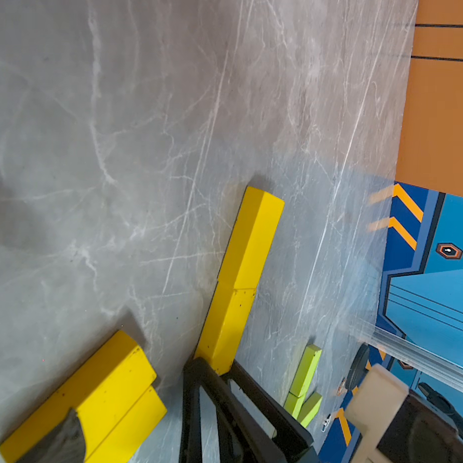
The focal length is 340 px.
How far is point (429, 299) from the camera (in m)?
0.764
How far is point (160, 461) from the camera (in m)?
0.228
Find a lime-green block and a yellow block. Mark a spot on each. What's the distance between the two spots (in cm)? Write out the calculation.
Lime-green block: pixel (312, 353), depth ≈ 43.2 cm
Yellow block: pixel (103, 389), depth ≈ 14.4 cm
Offset in the image plane ≈ 16.2 cm
Depth offset = 43.2 - 14.4 = 28.8 cm
Total distance = √(offset in the image plane² + depth offset²) = √(16.2² + 28.8²) = 33.0 cm
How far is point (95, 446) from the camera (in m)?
0.149
